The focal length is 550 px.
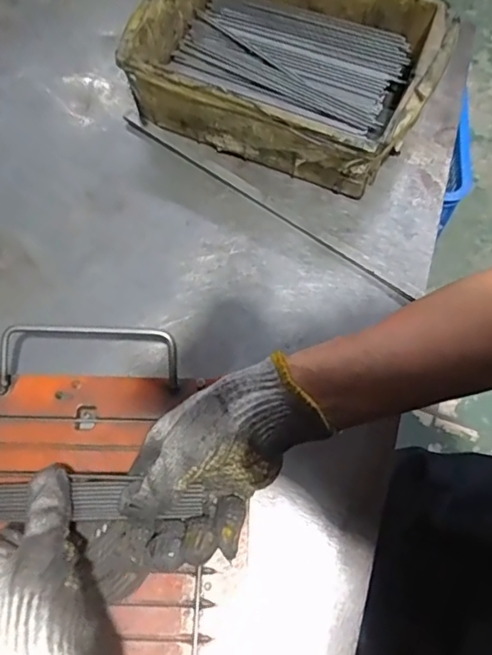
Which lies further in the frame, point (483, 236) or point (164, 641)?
point (483, 236)

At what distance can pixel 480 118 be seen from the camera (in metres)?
1.365

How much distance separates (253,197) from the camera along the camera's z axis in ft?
1.587

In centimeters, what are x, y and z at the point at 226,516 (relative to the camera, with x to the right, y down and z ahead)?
(-1.2, 11.4, 33.4)

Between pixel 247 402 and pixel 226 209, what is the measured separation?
0.700 feet

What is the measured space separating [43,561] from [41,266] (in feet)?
0.829

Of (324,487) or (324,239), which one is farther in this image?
(324,239)

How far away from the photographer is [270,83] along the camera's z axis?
497mm

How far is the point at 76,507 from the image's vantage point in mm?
370

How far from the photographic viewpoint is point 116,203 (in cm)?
49.6

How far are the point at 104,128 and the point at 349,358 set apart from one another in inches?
13.47

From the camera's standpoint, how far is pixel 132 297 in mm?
459

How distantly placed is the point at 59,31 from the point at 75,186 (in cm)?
19.4

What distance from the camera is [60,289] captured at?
46.3 cm

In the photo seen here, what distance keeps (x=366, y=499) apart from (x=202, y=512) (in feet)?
0.432

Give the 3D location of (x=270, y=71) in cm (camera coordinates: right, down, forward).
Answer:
(2.3, -23.3, 50.1)

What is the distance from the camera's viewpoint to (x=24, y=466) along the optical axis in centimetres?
40.0

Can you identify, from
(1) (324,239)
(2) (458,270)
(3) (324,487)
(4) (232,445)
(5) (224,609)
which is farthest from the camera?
(2) (458,270)

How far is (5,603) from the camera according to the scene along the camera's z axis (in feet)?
0.953

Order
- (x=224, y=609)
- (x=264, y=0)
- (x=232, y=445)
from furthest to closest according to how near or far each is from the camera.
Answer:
(x=264, y=0) > (x=224, y=609) > (x=232, y=445)

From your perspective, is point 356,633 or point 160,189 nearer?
point 356,633

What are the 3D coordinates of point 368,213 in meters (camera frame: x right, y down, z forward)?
(0.107, -0.100, 0.480)

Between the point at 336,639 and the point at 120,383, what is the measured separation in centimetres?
23.4
